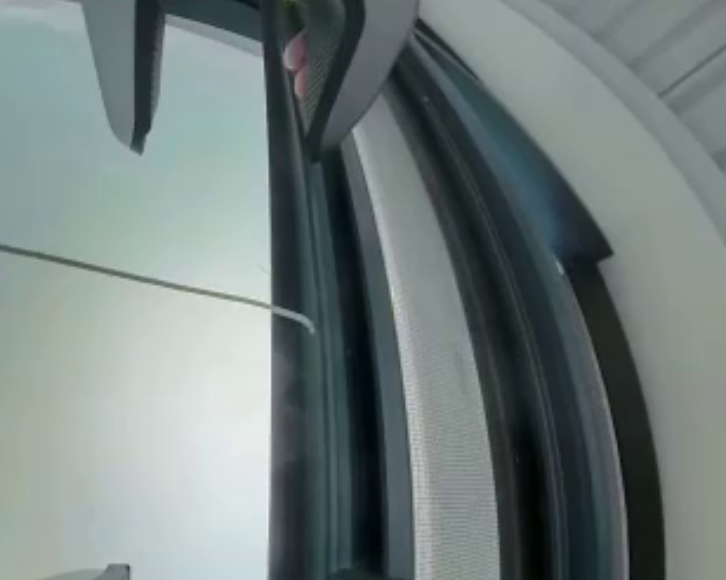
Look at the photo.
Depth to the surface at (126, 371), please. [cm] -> Around 13.1 centimetres
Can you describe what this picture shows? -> A distorted close-up shows two dark gripper fingers at the top, a thin strand crossing a pale glossy surface on the left, and curved dark, grey and white bands on the right.
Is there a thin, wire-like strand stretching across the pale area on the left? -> Yes, a thin strand runs across the pale surface and bends at its right end.
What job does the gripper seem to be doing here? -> Possibly handling or placing a thin wire
